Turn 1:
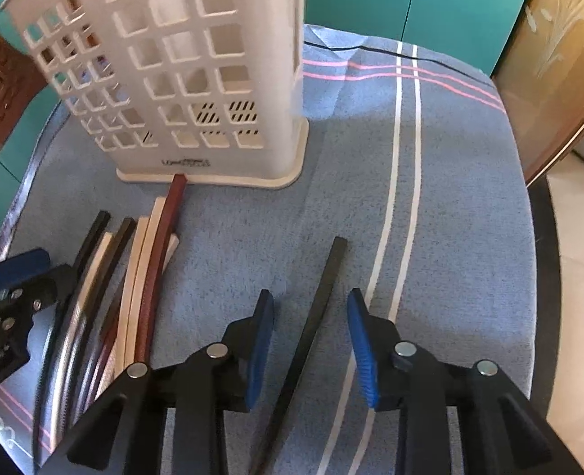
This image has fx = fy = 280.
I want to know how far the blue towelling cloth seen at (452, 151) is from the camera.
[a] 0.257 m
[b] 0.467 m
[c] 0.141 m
[c]
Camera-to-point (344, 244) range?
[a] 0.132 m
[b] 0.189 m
[a]
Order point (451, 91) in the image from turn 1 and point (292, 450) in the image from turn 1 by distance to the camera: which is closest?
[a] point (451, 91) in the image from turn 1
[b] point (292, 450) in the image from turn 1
[b]
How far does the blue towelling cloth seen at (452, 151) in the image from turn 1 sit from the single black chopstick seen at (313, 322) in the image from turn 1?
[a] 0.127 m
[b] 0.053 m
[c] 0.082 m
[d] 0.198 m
[a]
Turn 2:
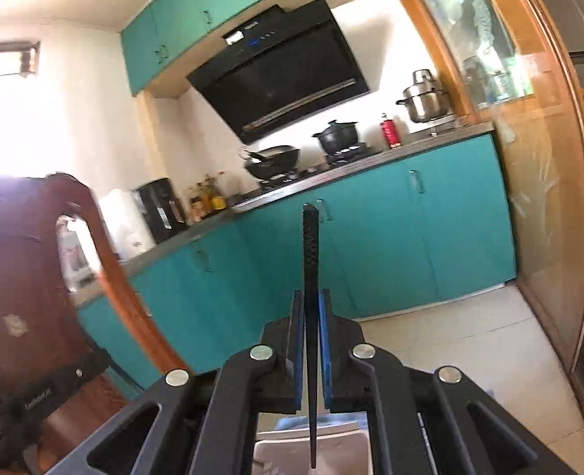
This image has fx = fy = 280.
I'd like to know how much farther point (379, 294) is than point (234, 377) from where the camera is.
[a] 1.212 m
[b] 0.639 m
[a]
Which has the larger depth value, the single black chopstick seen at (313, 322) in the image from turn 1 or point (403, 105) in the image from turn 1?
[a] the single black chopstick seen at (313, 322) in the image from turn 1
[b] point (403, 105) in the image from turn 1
[b]
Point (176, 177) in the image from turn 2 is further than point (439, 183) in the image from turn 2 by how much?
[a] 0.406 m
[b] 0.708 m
[b]
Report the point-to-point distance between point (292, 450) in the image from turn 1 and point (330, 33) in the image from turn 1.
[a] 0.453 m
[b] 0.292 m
[b]
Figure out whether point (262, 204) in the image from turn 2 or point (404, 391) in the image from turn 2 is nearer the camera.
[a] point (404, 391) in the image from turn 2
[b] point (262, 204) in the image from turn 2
[a]
